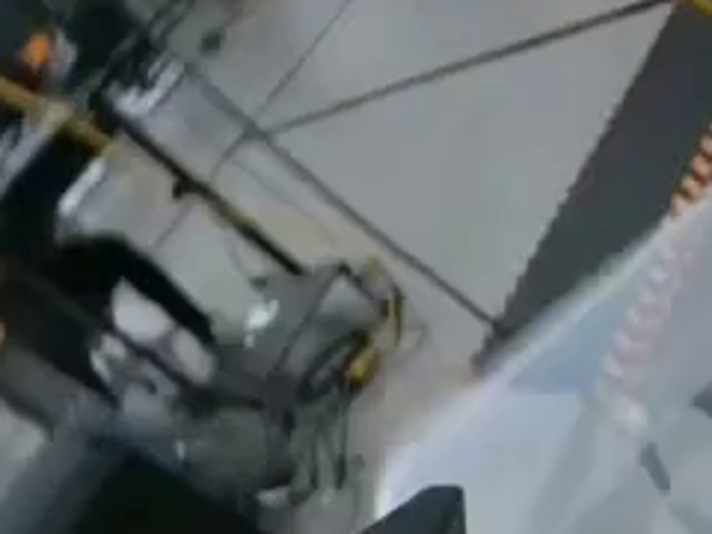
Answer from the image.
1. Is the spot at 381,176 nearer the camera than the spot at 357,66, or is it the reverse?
the spot at 381,176
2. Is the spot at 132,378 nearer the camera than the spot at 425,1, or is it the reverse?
the spot at 132,378
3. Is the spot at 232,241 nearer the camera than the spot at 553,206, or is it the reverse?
the spot at 553,206
